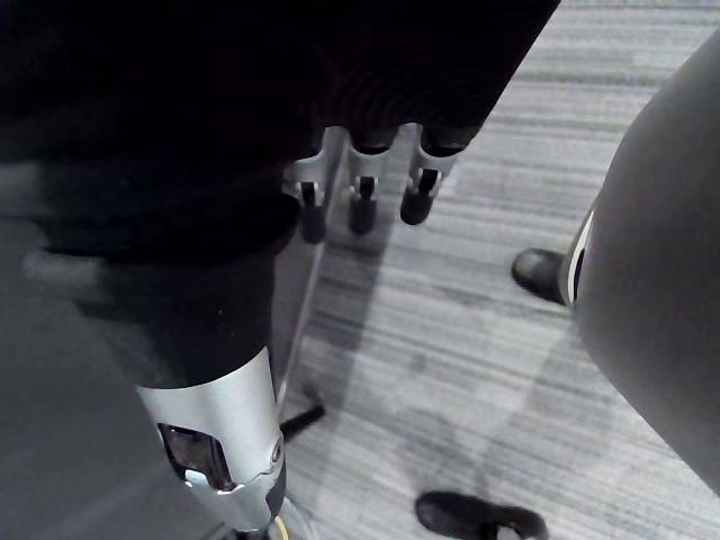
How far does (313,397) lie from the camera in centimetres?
63.0

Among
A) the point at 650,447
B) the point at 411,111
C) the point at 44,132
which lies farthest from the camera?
the point at 650,447

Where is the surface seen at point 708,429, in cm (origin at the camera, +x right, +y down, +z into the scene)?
(14.8, 6.1, 13.5)

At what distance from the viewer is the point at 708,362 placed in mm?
129

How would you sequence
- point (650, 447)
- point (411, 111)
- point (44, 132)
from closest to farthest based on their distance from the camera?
point (44, 132), point (411, 111), point (650, 447)

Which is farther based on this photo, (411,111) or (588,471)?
(588,471)

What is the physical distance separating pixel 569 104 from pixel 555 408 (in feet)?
1.444

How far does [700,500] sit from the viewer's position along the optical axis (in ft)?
1.373

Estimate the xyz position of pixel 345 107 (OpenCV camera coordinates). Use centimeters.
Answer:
(-0.1, -3.2, 6.1)

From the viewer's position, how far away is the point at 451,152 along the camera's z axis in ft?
0.342

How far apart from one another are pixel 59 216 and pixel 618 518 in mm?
662

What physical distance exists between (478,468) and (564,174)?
1.499 feet

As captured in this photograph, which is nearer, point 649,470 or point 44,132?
point 44,132

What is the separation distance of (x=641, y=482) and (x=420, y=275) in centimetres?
41.0

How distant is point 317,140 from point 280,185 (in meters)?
0.011

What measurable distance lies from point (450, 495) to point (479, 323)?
0.278m

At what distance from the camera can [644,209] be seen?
160 mm

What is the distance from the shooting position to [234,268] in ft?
0.184

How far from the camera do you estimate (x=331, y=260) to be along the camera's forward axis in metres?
0.624

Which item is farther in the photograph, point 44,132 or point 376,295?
point 376,295

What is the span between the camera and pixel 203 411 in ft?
0.213

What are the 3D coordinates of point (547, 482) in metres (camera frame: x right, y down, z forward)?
(0.282, 0.287, 0.483)

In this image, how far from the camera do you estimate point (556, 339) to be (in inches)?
19.05
